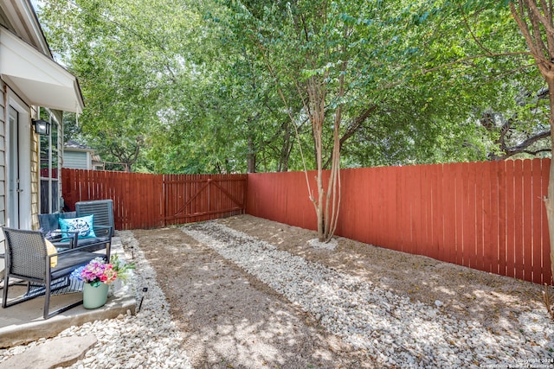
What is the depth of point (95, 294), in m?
2.369
